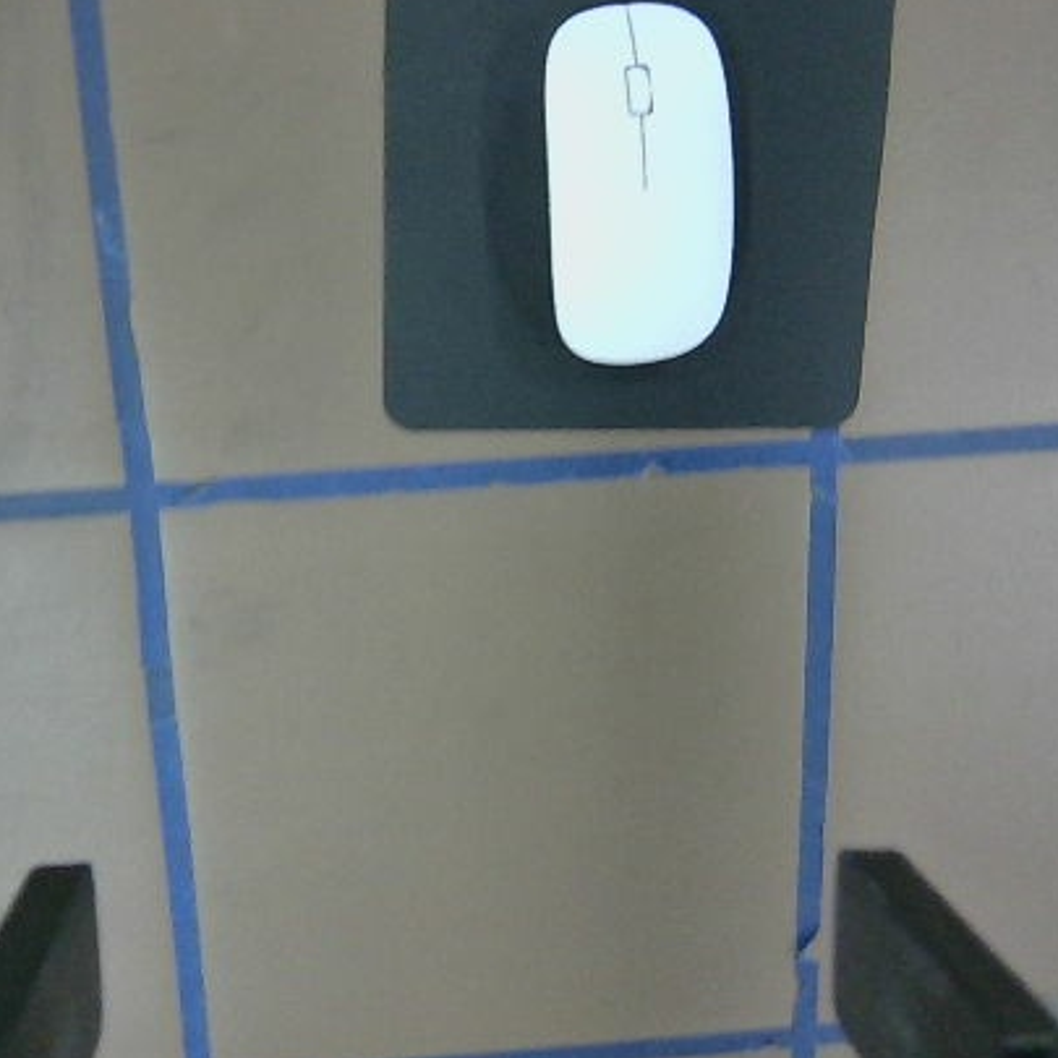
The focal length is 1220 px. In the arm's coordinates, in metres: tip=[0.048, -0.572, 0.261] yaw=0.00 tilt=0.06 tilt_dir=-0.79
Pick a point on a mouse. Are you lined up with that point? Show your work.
Mouse: pixel (638, 139)
Where the gripper would land: (371, 497)
Gap right in the image ≈ 0.083 m
Gap up in the image ≈ 0.116 m
Image right, in the arm's axes = (cos(yaw), sin(yaw)) = (cos(0.00), sin(0.00)) = (1.000, 0.000)
Image up, in the arm's axes = (-sin(yaw), cos(yaw)) = (0.000, 1.000)
Move = gap right × image right + gap up × image up = 0.083 × (1.000, 0.000) + 0.116 × (0.000, 1.000) = (0.083, 0.116) m
New position = tip + move = (0.048, -0.572) + (0.083, 0.116) = (0.131, -0.456) m
Distance to move = √(0.083² + 0.116²) = 0.143 m
Lined up (within 0.02 m)? 0.143 ≥ 0.02, so no
